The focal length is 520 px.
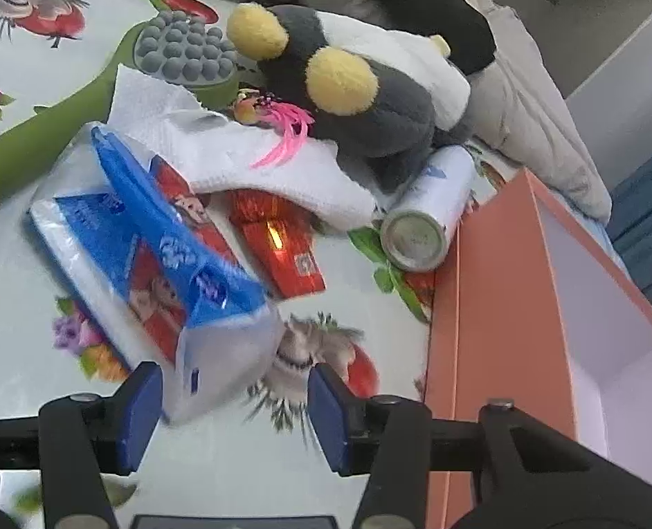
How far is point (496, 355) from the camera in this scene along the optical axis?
1.109 ft

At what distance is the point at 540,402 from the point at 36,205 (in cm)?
30.3

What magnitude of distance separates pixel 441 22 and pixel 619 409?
0.522m

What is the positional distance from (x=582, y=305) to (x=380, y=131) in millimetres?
308

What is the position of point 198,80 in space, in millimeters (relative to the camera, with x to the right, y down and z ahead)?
(-92, -138, 363)

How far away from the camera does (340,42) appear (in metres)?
0.430

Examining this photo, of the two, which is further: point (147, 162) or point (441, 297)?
point (441, 297)

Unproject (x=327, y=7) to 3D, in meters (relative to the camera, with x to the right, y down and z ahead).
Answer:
(0.011, -0.321, 0.595)

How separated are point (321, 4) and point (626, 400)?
24.09 inches

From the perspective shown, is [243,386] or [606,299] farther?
[606,299]

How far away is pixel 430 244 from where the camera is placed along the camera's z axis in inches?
17.26

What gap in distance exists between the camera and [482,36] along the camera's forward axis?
63.3 cm

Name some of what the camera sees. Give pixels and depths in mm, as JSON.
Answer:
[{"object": "grey plush toy", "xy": [347, 90], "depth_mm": 379}, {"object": "pink feathery trinket", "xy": [286, 131], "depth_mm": 381}, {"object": "white cloth", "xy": [252, 153], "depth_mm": 356}, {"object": "blue tissue packet", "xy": [162, 270], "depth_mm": 236}, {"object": "white spray can", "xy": [432, 207], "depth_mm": 437}]

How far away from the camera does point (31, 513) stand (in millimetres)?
174

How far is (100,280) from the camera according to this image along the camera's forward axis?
0.809ft

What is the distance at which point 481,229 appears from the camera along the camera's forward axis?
463mm

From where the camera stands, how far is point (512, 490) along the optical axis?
0.220 ft

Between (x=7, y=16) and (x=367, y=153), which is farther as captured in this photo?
(x=367, y=153)
